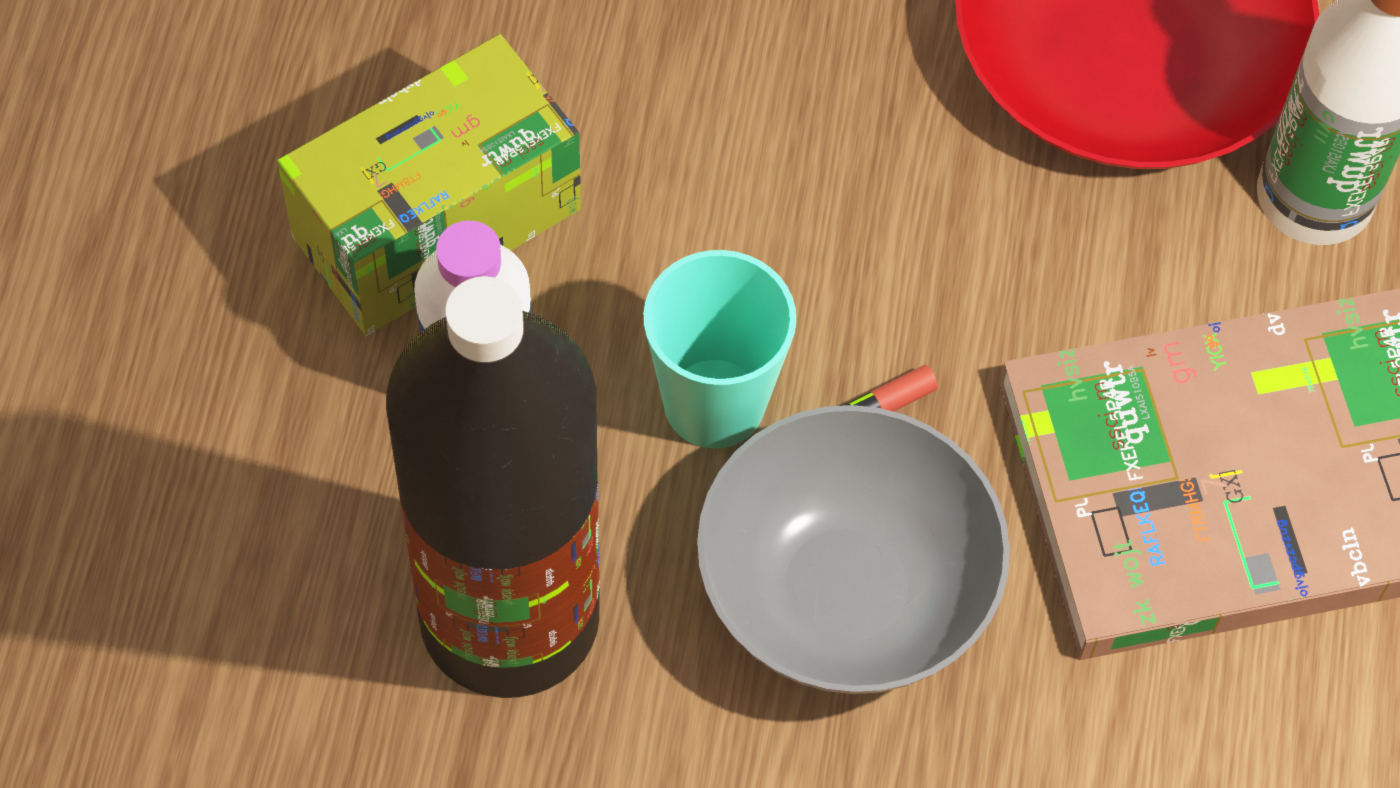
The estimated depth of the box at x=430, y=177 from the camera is 148 centimetres.
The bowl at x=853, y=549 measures 15 centimetres across.
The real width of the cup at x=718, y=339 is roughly 7 centimetres.
